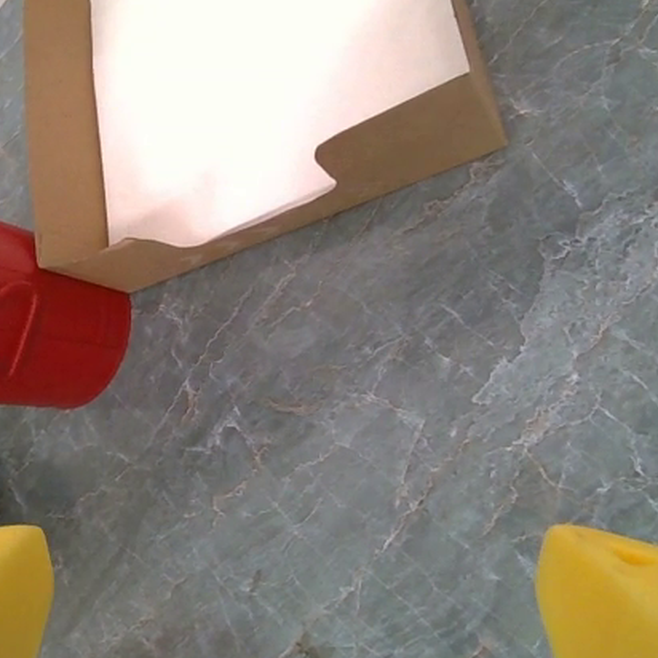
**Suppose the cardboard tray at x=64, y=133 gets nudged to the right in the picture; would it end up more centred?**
yes

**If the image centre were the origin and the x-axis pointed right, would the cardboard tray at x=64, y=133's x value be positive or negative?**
negative

